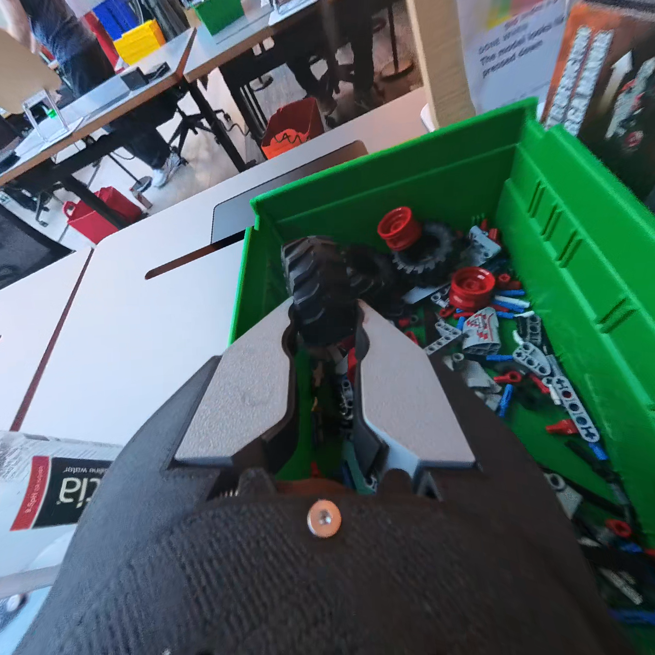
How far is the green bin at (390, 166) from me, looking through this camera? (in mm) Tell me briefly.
212 millimeters or so.
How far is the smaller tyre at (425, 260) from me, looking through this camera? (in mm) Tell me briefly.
228 millimeters or so.
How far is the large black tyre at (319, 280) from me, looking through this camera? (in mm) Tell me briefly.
116 millimeters or so.
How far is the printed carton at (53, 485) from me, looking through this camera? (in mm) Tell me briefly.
132 millimeters or so.
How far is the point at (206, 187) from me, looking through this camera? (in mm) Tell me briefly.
2184 millimeters or so.
